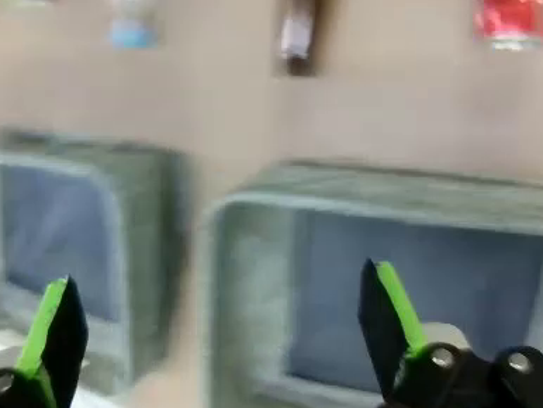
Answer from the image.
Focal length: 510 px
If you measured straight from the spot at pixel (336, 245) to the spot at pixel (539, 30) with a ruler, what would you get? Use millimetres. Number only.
231
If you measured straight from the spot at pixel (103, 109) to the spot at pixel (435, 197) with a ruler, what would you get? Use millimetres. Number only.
324
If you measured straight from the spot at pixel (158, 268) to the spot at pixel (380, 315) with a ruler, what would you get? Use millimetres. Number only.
337
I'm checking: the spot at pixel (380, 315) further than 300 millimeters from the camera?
No.
